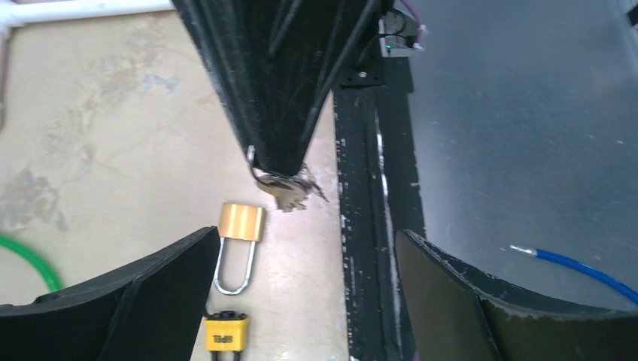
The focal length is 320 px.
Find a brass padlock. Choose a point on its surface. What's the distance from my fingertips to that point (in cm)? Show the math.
Where the fingertips would meet: pixel (306, 236), depth ≈ 14.8 cm
Brass padlock: pixel (242, 218), depth ≈ 41.6 cm
Forward = object depth − fingertip depth = 41.6 − 14.8 = 26.8 cm
Right of the fingertips ≈ -9.7 cm
Down from the fingertips ≈ 2.1 cm
Distance = √(forward² + right² + down²) = √(26.8² + (-9.7)² + 2.1²) = 28.6 cm
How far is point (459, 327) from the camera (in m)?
0.079
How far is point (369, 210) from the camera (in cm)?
43.7
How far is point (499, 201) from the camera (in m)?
0.443
